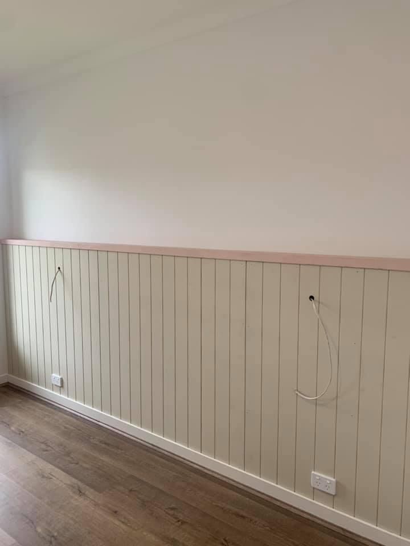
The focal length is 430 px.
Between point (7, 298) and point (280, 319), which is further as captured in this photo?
point (7, 298)

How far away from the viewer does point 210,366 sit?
2516mm

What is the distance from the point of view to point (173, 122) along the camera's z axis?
262cm

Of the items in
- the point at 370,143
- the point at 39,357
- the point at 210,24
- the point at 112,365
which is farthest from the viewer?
the point at 39,357

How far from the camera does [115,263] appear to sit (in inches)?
115

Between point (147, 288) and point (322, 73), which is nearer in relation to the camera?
point (322, 73)

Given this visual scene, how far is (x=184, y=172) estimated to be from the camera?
2604 mm

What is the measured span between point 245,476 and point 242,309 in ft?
3.15

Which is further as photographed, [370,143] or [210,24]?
[210,24]

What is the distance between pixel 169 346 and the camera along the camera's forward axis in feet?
8.82

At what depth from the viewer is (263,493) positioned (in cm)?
235

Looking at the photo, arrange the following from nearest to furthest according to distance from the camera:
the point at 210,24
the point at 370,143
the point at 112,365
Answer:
the point at 370,143 → the point at 210,24 → the point at 112,365

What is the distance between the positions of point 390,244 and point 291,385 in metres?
0.86

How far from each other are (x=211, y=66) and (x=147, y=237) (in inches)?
43.4

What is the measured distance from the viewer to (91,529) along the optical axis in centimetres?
209

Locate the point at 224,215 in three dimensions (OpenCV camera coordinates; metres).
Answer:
(0.11, -0.33, 2.45)

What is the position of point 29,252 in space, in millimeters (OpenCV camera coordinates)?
(-1452, -172, 3541)

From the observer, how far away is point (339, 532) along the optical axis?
2.07m

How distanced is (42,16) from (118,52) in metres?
0.55

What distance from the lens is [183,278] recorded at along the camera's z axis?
8.41 ft

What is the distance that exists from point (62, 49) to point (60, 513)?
2.83 metres

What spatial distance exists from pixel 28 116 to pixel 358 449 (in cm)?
342

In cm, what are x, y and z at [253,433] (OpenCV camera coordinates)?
(27, 90, 238)
